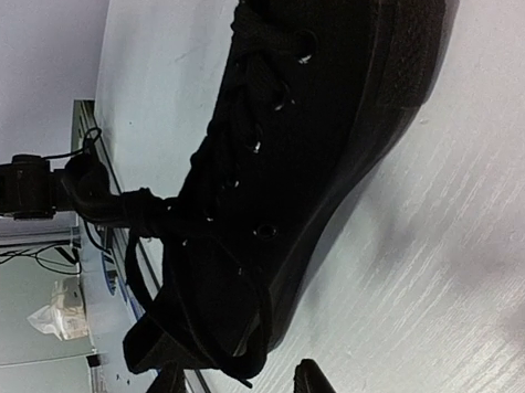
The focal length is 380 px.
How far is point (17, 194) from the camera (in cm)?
43.9
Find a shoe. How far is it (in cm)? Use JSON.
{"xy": [338, 24], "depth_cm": 9.5}
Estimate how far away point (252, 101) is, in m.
0.12
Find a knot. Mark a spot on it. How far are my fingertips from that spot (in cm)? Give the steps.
Where the fingertips would meet: at (249, 373), depth ≈ 9.4 cm
Knot: at (146, 210), depth ≈ 13.3 cm
Ahead = object depth − fingertip depth = 13.3 − 9.4 = 3.9 cm
Right of the fingertips ≈ -3.6 cm
Down from the fingertips ≈ -4.1 cm
Total distance = √(ahead² + right² + down²) = √(3.9² + (-3.6)² + (-4.1)²) = 6.7 cm
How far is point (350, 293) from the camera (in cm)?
14.8
